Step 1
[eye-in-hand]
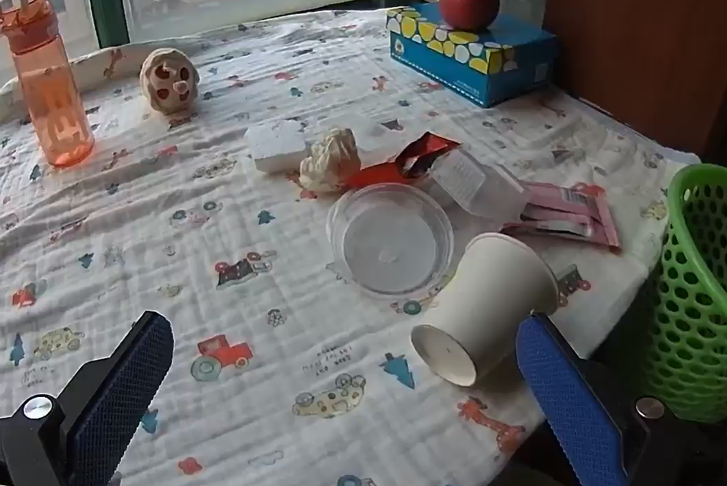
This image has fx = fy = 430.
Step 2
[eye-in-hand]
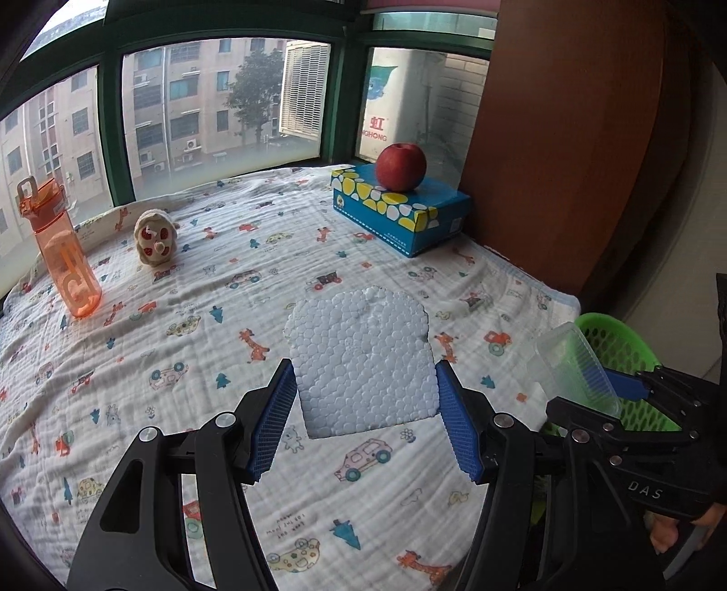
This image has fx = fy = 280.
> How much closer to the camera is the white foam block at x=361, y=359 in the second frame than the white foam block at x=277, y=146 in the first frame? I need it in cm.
32.4cm
